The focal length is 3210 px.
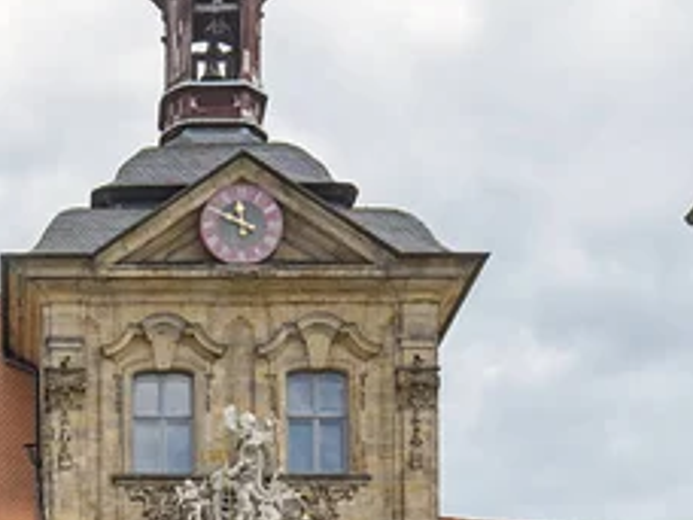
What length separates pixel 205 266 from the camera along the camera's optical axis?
48.4 m

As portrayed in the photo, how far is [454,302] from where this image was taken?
49.3 meters

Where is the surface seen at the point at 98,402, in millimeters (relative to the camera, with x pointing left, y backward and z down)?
(3732, -48381, 2156)

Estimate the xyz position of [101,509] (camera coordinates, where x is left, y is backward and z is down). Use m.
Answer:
(3.65, -47.94, 3.73)

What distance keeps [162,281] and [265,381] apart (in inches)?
86.0

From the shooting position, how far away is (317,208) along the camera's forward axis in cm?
4862

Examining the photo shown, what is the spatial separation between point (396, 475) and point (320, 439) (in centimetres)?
129

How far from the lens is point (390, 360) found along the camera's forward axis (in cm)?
4874

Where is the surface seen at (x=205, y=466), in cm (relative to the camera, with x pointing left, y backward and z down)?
(212, -4823, 310)

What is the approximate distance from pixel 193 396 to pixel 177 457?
95 cm

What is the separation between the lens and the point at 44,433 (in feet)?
159

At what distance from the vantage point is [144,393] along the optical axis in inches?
1914

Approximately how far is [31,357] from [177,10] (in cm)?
630

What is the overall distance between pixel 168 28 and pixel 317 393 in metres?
8.09

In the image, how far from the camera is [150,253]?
48.5 m

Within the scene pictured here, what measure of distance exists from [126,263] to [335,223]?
3.22 metres

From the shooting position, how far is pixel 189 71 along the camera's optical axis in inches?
2088

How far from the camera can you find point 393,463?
48.4 meters
